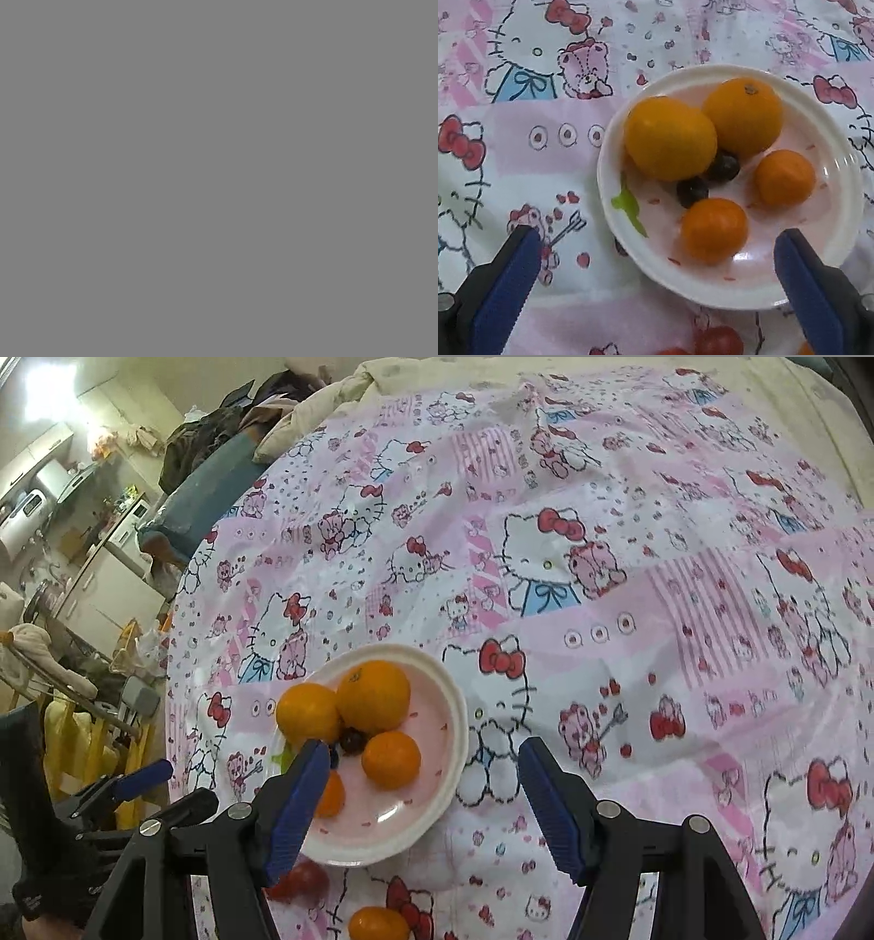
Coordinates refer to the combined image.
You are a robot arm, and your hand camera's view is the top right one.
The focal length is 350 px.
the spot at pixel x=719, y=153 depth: 25 centimetres.
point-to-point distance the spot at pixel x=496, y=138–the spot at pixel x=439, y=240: 9 centimetres.
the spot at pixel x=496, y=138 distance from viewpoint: 24 centimetres.
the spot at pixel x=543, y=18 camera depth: 29 centimetres.
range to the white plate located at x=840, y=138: 25 centimetres.
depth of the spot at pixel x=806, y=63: 30 centimetres.
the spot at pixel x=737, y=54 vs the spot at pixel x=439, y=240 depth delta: 10 centimetres.
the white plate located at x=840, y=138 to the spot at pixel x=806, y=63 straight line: 9 centimetres.
